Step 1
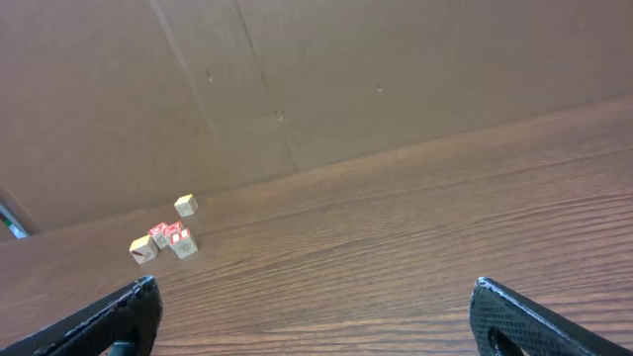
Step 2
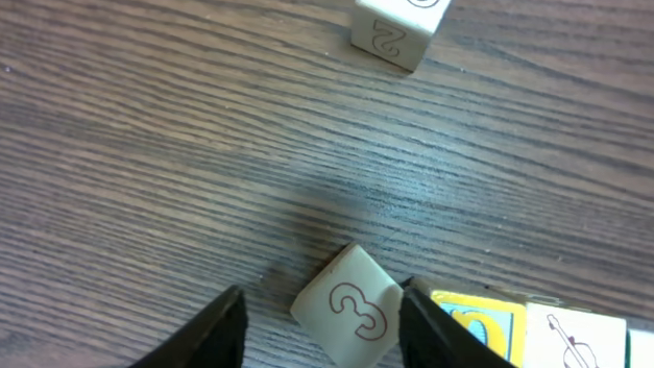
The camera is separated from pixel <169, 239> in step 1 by 51.6 centimeters.
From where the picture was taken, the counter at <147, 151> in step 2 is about 14.2 centimeters away.
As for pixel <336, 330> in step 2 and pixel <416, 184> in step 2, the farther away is pixel <416, 184> in step 2.
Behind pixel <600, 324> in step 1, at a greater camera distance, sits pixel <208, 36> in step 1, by 32.5 centimeters.
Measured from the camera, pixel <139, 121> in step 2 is 14.3 centimeters away.
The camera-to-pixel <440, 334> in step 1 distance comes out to 26.3 centimeters.
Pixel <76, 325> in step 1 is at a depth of 6.4 centimeters.
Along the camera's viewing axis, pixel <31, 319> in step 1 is 48.1 centimeters out.
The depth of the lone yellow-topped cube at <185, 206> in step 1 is 61.8 centimeters.
